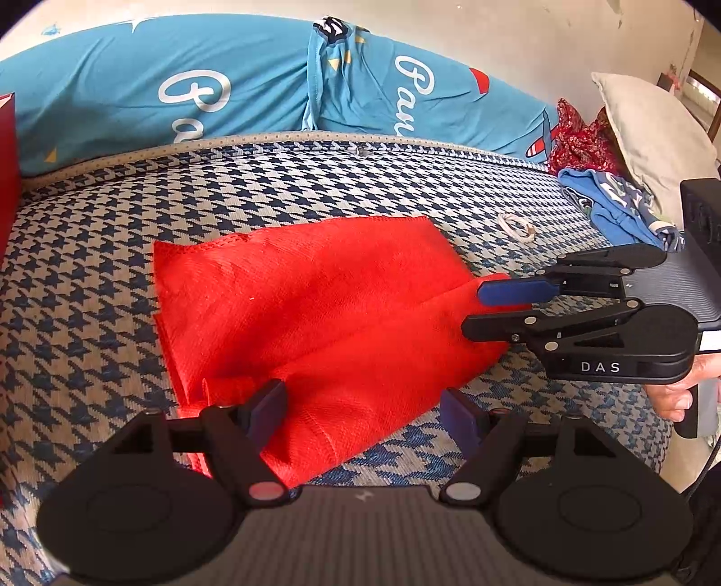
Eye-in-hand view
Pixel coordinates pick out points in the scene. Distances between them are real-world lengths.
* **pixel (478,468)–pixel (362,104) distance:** 45.9 centimetres
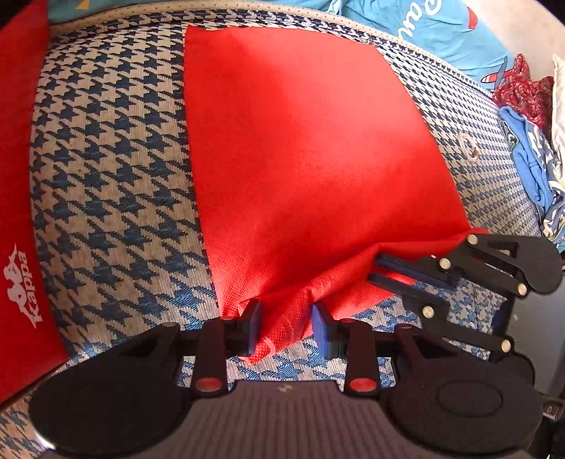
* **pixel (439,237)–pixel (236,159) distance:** 19.2 centimetres
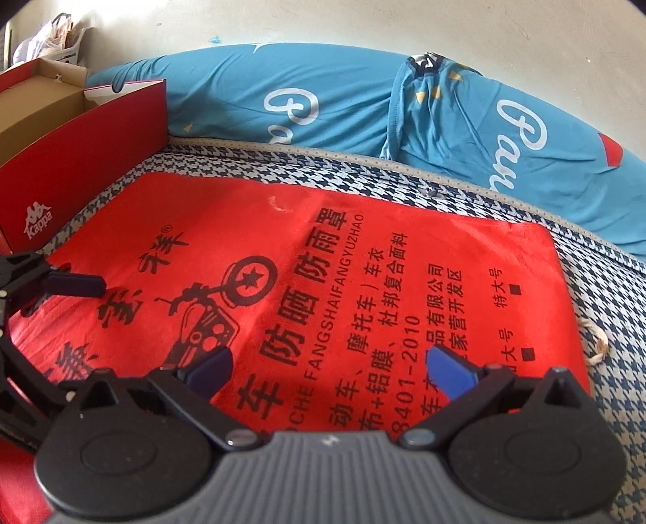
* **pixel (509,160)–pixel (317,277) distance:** 30.9 centimetres
